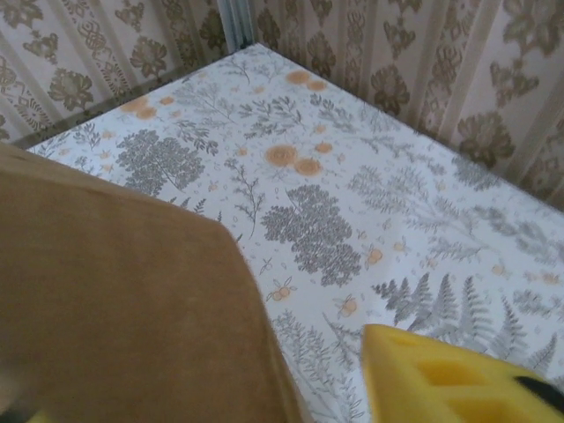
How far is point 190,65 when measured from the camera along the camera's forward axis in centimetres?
66.8

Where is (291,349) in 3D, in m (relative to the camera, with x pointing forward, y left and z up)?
(0.289, -0.006, -0.116)

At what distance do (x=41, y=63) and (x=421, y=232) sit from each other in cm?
59.4

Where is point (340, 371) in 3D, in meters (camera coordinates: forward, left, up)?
(0.274, -0.045, -0.128)

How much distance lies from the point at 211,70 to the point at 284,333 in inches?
18.58

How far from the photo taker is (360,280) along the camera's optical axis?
321mm

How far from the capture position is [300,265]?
0.338m

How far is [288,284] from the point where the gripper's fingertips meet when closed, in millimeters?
236

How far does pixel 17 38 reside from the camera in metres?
0.488

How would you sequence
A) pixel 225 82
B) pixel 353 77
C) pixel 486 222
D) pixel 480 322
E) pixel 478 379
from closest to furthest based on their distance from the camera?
pixel 478 379 → pixel 480 322 → pixel 486 222 → pixel 353 77 → pixel 225 82

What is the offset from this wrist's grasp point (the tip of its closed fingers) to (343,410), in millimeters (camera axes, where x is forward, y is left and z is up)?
(164, -43, -114)

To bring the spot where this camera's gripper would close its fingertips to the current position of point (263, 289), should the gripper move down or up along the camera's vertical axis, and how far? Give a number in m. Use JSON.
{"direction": "down", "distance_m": 0.038}

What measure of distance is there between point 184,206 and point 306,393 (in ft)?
0.787

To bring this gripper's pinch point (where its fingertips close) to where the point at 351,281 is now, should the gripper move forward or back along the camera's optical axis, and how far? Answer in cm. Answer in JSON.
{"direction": "forward", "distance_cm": 22.8}

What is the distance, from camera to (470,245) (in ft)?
1.089

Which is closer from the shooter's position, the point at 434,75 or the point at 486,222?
the point at 486,222

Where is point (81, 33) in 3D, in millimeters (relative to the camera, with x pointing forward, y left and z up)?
(530, 316, 276)

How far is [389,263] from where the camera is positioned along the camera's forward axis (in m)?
0.329

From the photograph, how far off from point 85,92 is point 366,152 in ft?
1.591

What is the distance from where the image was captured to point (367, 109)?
1.568 feet

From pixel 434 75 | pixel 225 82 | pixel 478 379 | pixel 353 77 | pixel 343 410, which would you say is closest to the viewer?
pixel 478 379

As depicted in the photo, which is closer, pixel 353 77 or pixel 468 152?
pixel 468 152

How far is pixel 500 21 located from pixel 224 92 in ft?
1.229

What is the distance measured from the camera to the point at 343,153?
1.406 feet

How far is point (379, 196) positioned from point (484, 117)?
5.65 inches

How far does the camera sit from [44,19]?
0.493 metres

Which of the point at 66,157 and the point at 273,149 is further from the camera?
the point at 66,157
